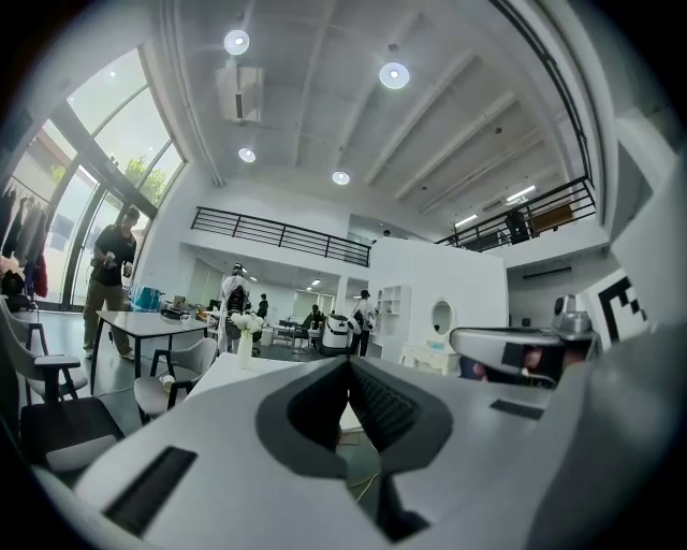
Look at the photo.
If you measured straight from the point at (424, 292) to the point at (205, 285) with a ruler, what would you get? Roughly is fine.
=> Going straight from the point at (424, 292) to the point at (205, 285) covers 769 cm.
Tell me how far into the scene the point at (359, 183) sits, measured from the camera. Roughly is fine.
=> The distance from the camera to the point at (359, 183) is 587 cm.
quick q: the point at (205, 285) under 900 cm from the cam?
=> Yes
